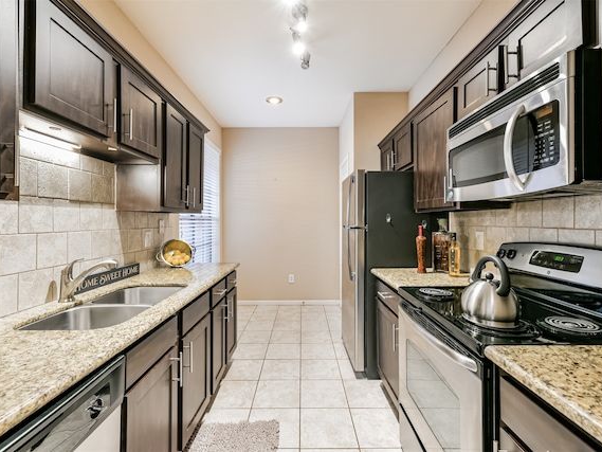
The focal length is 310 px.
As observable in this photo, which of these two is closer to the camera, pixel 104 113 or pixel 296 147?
pixel 104 113

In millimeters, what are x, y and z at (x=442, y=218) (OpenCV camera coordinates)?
(1184, -62, 2595)

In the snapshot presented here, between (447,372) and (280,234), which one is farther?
(280,234)

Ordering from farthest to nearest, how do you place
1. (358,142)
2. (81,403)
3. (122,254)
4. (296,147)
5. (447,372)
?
(296,147), (358,142), (122,254), (447,372), (81,403)

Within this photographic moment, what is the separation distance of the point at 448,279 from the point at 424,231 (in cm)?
56

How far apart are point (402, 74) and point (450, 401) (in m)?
2.96

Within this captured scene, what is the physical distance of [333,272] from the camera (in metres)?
4.80

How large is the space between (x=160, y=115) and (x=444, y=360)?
2234 millimetres

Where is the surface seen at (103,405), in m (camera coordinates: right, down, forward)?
(-0.61, 0.55, 0.95)

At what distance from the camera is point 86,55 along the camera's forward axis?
140cm

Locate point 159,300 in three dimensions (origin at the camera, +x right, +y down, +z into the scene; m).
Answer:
(-0.90, 0.47, 1.97)

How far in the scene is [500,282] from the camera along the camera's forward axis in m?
1.13

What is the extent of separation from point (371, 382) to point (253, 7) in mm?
2934

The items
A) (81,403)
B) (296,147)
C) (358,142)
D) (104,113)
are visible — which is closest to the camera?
(81,403)

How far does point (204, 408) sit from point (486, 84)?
8.18 feet

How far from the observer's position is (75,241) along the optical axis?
68.4 inches

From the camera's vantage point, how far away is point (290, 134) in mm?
4804

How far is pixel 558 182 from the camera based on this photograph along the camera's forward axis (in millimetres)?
1027

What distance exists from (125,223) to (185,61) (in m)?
1.64

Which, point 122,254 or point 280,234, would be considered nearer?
point 122,254

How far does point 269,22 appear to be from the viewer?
2298 mm

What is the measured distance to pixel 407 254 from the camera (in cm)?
255

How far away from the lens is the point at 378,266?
255cm
